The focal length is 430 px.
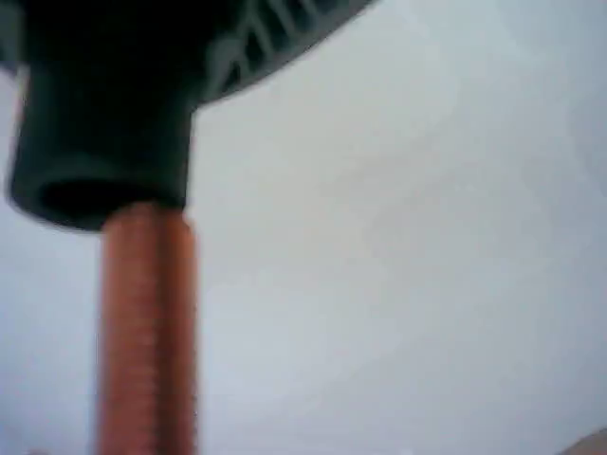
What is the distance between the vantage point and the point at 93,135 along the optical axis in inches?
2.17

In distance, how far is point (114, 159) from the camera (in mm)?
55

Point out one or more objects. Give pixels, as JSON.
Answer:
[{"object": "black sleeve", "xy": [105, 124]}]
